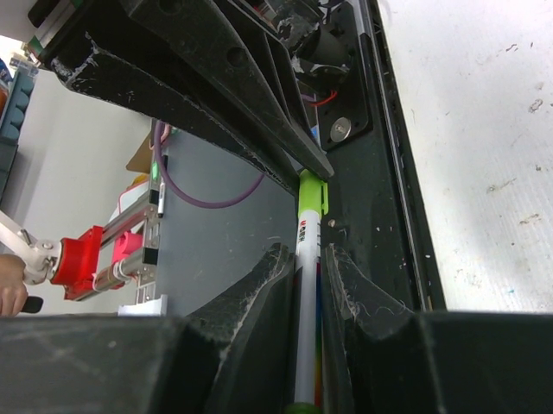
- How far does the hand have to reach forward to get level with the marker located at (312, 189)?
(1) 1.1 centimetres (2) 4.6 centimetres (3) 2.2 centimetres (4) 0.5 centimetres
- 2
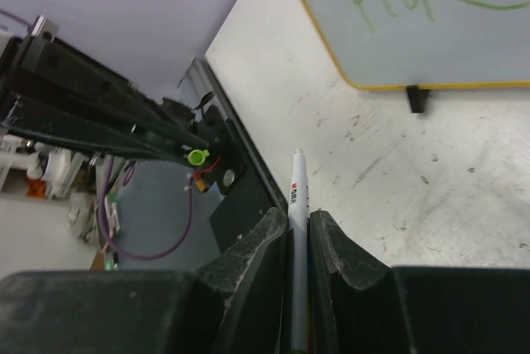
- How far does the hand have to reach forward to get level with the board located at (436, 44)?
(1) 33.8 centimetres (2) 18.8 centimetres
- 2
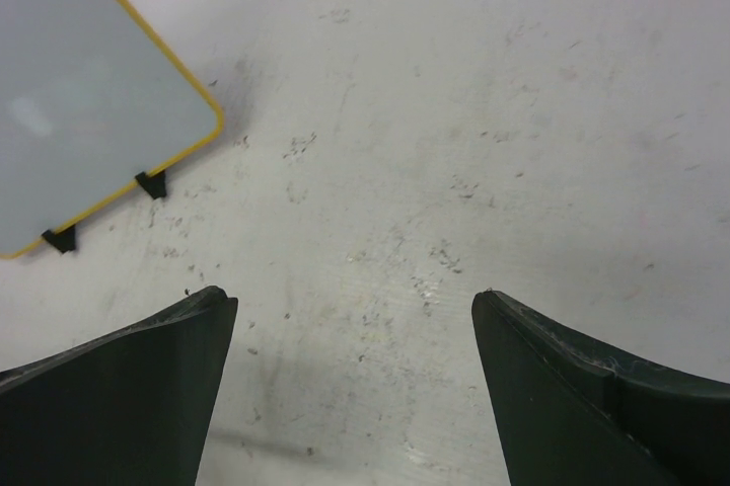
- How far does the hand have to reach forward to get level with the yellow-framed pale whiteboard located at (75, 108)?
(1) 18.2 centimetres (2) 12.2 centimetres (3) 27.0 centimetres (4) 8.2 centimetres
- 3
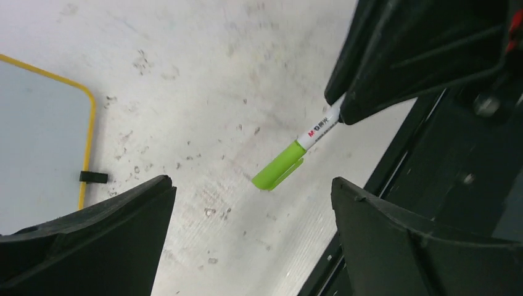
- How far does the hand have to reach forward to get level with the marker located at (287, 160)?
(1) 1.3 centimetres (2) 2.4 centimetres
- 2
